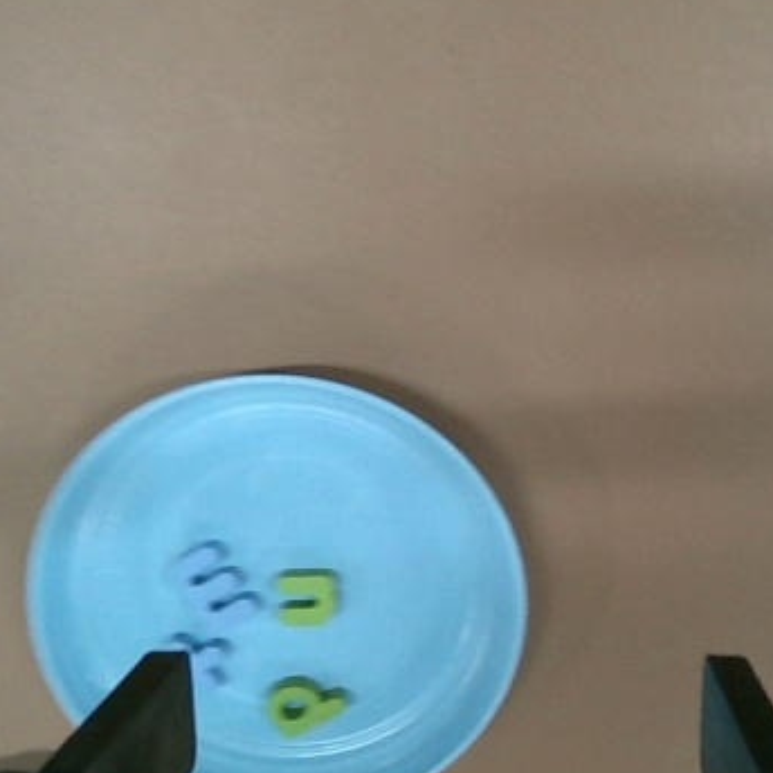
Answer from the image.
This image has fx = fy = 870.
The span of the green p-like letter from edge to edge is 1.1 inches.
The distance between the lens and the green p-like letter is 15.3 inches.
